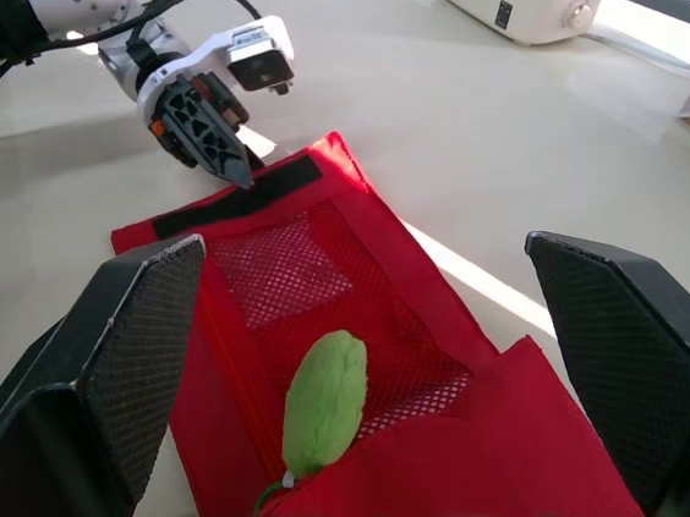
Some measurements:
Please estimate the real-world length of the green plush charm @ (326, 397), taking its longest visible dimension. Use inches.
I make the green plush charm @ (326, 397) about 2.3 inches.
